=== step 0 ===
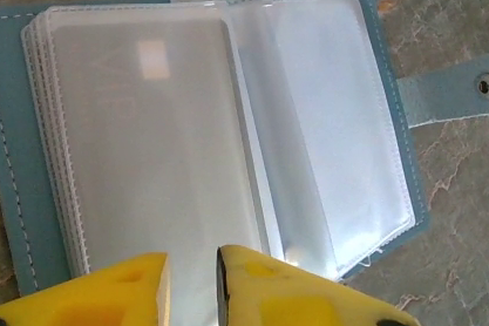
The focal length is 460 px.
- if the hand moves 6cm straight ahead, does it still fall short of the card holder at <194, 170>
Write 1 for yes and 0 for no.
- 0
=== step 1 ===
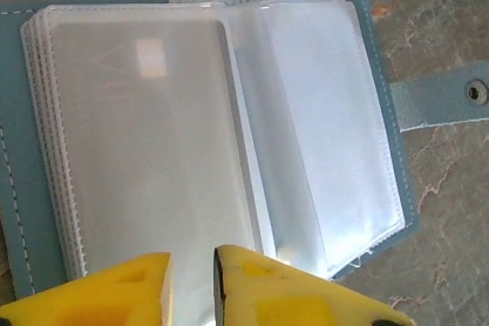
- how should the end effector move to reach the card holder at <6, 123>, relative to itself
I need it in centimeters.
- Left: 4.5cm, up: 1.9cm, forward: 2.6cm
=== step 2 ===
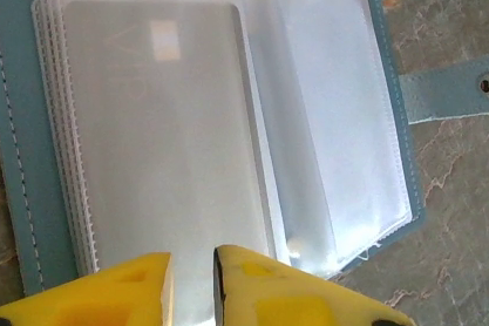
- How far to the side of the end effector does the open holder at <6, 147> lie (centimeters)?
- Left: 4.2cm
